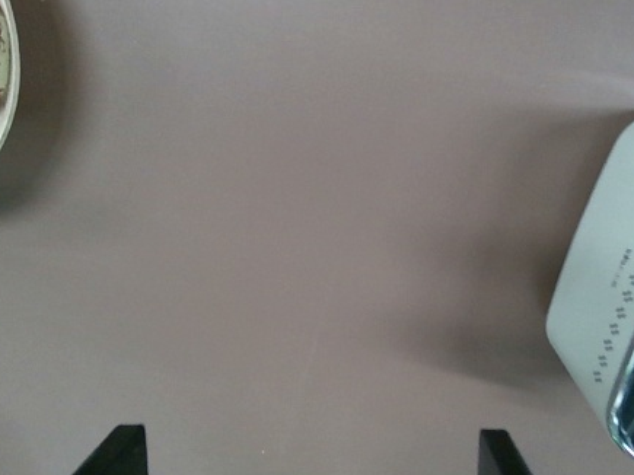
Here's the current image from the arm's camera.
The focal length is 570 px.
Query: For this image, determine the depth of the point at (67, 236). Report lengths in m.
Result: 0.572
Query: From where this photo was taken, how far away is the point at (515, 137) (m)?
Result: 0.502
Query: Hey, which is nearer the camera, the point at (576, 197) or the point at (251, 430)?
Result: point at (576, 197)
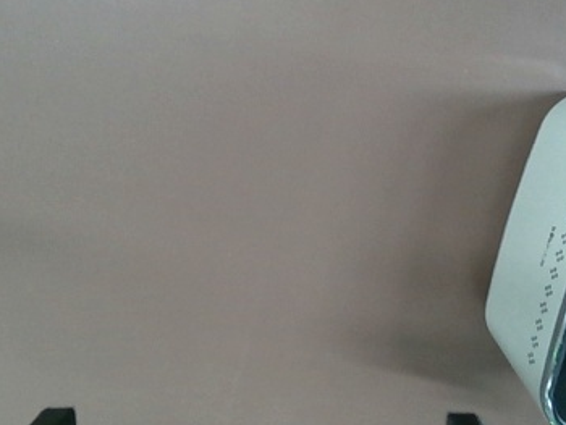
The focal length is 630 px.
Query: For this image, determine the depth of the point at (206, 314). Report lengths in m.
Result: 0.610
Query: From where this photo was taken, how far away is the point at (437, 0) (m)?
Result: 0.537
